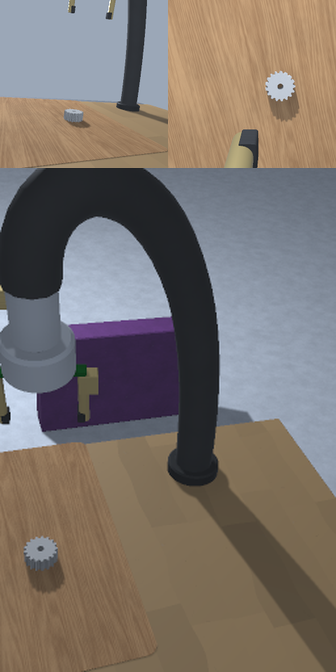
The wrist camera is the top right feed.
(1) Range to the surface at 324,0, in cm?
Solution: 36.9 cm.
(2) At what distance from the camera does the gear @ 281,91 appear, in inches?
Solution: 14.5 in.
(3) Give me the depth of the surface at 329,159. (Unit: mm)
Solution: 401 mm.
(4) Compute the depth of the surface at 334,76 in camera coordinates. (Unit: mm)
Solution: 383 mm.
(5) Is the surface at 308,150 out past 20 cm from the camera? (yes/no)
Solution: Yes.
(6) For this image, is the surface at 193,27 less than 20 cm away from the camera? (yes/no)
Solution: No.
